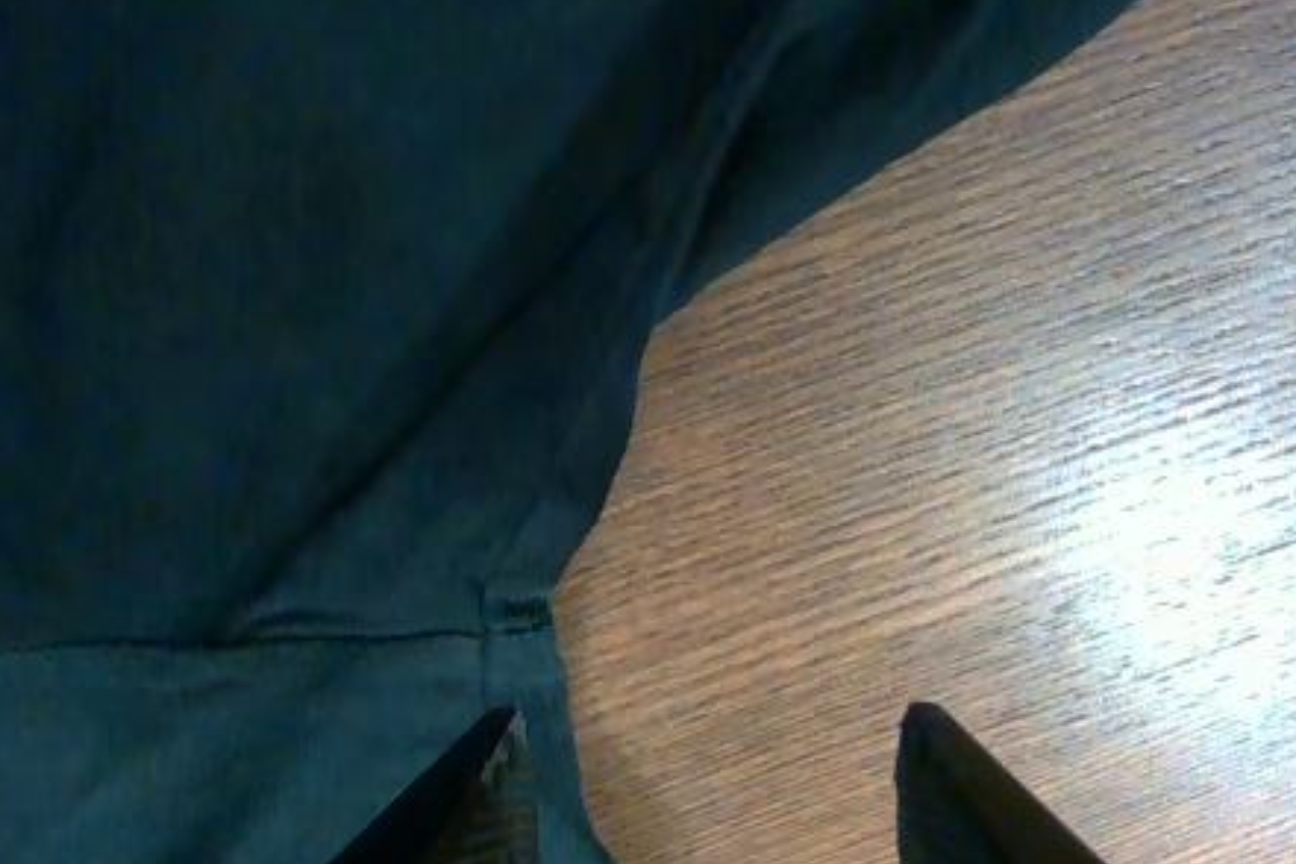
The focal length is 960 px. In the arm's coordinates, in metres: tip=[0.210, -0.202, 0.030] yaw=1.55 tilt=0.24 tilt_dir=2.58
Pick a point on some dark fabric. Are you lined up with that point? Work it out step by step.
Dark fabric: at (280, 168)
Going straight down, the gripper lands at: (679, 585)
Gap right in the image ≈ -0.048 m
Gap up in the image ≈ 0.057 m
Image right, in the arm's axes = (cos(yaw), sin(yaw)) = (cos(1.55), sin(1.55)) = (0.021, 1.000)
Image up, in the arm's axes = (-sin(yaw), cos(yaw)) = (-1.000, 0.021)
Move = gap right × image right + gap up × image up = -0.048 × (0.021, 1.000) + 0.057 × (-1.000, 0.021) = (-0.058, -0.047) m
Goal = tip + move = (0.210, -0.202) + (-0.058, -0.047) = (0.152, -0.249) m
Distance to move = √((-0.058)² + (-0.047)²) = 0.075 m
Lined up (within 0.02 m)? 0.075 ≥ 0.02, so no
